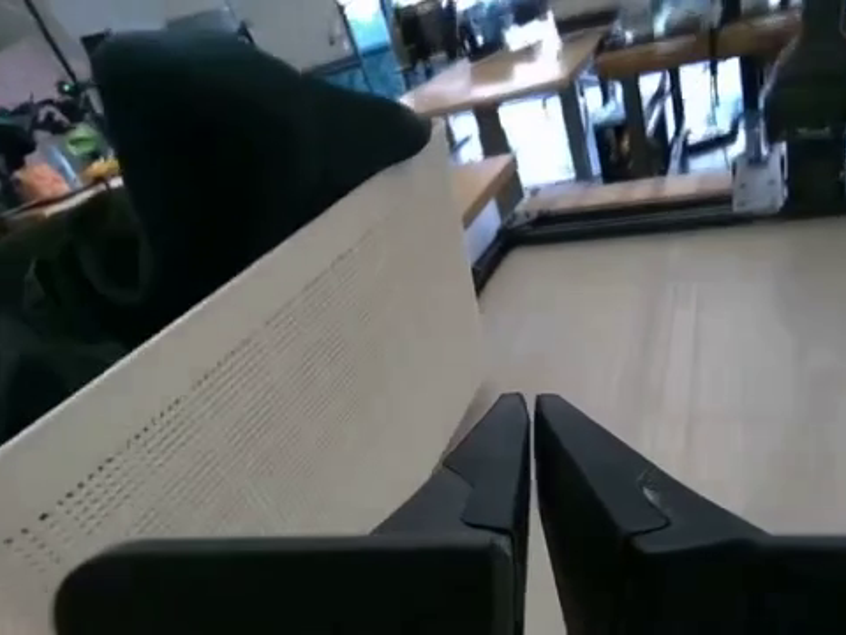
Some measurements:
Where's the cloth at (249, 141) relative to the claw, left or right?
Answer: Left.
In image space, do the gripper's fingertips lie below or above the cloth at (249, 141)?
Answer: Below.
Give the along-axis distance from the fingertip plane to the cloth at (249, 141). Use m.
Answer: ~0.192m.
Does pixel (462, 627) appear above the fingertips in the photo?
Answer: No.
